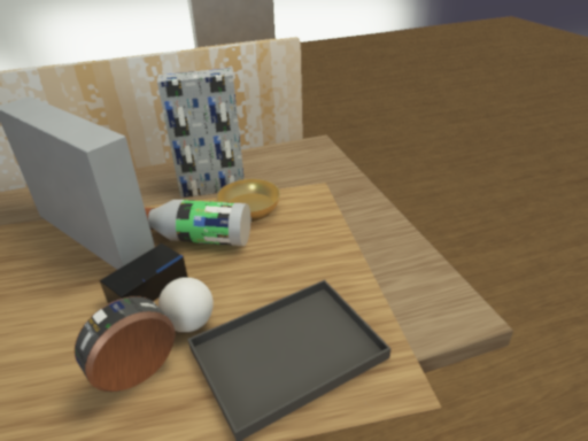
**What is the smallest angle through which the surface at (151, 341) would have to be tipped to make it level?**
90 degrees

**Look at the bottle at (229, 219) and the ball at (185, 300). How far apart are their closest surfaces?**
3.7 in

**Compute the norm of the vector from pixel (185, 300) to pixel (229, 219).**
5.8 in

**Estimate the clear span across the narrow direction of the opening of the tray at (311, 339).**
4.5 in

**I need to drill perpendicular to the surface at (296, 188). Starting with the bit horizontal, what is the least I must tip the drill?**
87 degrees

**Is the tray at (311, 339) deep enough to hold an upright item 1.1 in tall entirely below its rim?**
no

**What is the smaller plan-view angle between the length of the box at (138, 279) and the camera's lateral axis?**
51 degrees

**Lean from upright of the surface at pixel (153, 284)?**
1 degree

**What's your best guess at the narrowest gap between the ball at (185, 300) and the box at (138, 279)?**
1.2 in

